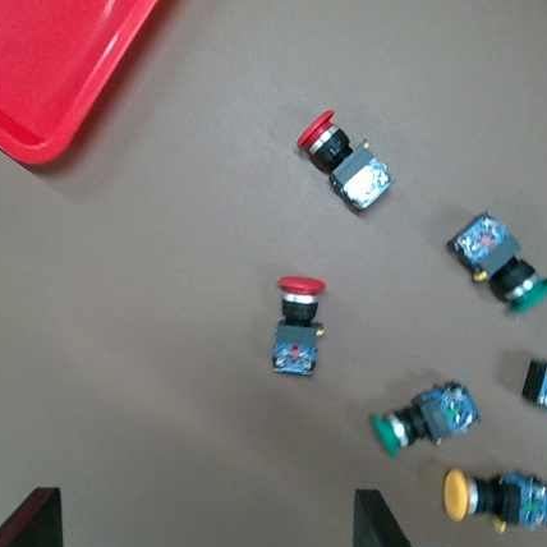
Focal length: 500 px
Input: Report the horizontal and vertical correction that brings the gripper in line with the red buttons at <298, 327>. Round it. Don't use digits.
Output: Right: six centimetres; up: three centimetres
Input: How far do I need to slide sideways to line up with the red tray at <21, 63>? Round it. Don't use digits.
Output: Left: eighteen centimetres
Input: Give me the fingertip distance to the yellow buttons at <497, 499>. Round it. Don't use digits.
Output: Thirty-three centimetres
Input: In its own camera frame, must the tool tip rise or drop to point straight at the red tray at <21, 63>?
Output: Up
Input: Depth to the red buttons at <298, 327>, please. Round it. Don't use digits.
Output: Forty centimetres
